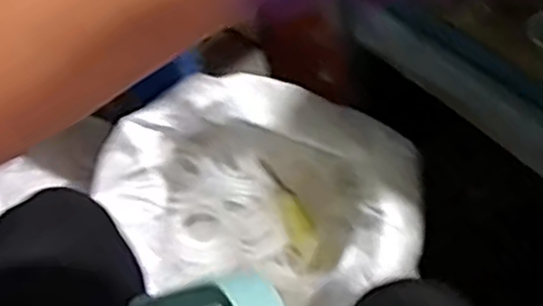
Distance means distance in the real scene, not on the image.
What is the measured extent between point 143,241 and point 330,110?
253 mm

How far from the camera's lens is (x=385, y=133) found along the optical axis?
80.5 centimetres

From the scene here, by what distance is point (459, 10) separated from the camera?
62.7cm

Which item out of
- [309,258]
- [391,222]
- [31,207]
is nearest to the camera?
[31,207]

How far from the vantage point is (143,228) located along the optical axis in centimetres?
74.0

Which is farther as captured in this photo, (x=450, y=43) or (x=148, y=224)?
(x=148, y=224)

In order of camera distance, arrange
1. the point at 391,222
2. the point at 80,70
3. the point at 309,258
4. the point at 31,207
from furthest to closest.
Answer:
the point at 309,258, the point at 391,222, the point at 31,207, the point at 80,70

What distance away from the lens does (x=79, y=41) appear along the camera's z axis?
0.993ft

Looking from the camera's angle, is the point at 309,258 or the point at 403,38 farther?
the point at 309,258

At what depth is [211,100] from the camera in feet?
2.63

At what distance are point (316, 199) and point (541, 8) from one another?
0.37m

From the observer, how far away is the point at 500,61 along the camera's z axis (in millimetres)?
631

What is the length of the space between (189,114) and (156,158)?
62 millimetres

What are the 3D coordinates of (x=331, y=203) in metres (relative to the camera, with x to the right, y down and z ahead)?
(0.072, 0.059, 0.838)

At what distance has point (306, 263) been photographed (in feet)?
2.77

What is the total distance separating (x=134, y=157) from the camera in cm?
77.7

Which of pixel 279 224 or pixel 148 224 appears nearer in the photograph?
pixel 148 224

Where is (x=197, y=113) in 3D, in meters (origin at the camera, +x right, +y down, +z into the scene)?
(-0.079, -0.043, 0.801)

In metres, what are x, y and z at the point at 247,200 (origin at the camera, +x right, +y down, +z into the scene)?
(-0.027, 0.057, 0.878)

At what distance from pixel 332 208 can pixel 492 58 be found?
285 mm

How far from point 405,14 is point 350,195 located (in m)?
0.23

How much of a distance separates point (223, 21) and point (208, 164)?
0.58 m

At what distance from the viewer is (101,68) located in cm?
31.3
